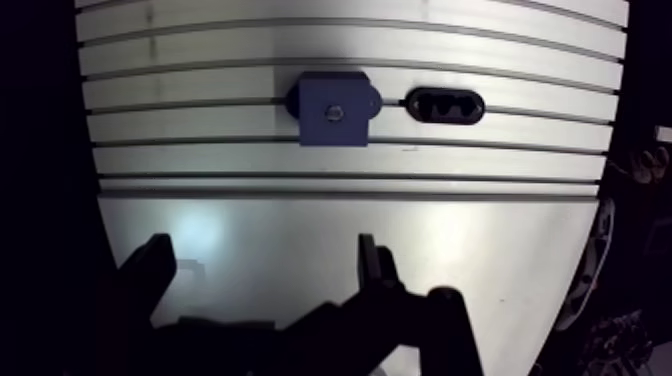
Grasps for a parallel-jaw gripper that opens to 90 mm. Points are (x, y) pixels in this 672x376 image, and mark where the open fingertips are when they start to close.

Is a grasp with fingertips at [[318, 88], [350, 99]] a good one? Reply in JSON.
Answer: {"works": false, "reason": "too_narrow"}

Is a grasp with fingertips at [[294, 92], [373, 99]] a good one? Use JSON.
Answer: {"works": true}

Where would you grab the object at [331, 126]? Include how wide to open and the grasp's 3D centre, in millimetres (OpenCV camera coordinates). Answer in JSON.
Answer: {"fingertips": [[294, 107], [373, 108]], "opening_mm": 90, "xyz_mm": [2, -103, 429]}

